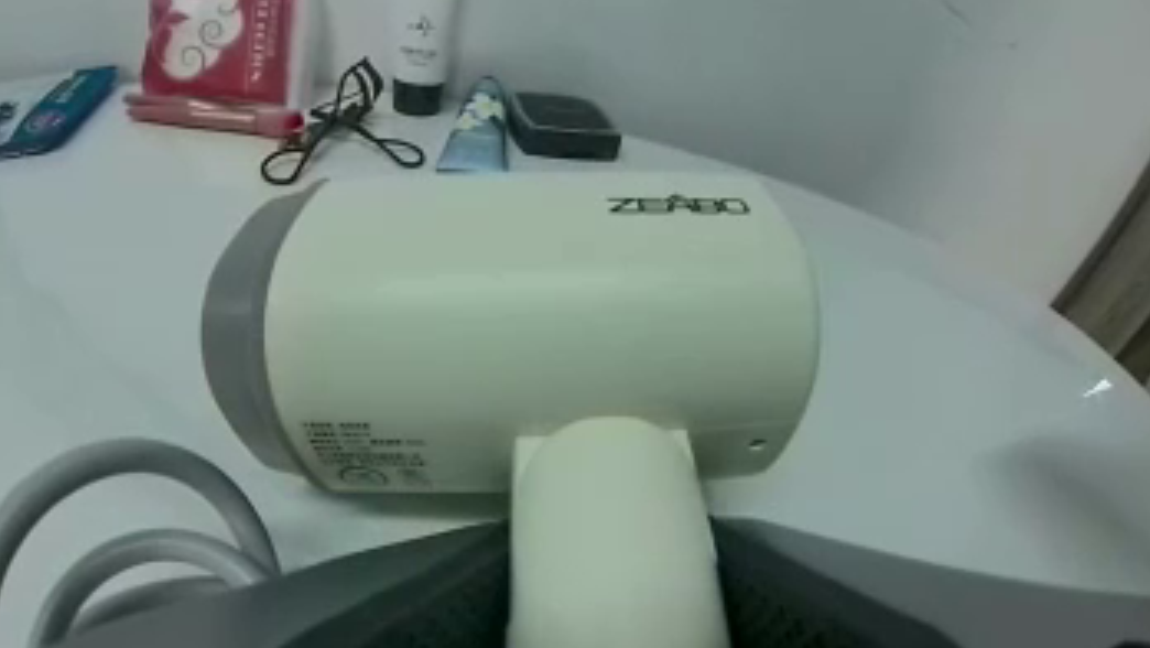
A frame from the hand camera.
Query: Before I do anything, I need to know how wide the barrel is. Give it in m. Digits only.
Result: 0.053
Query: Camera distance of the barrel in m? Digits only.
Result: 0.091
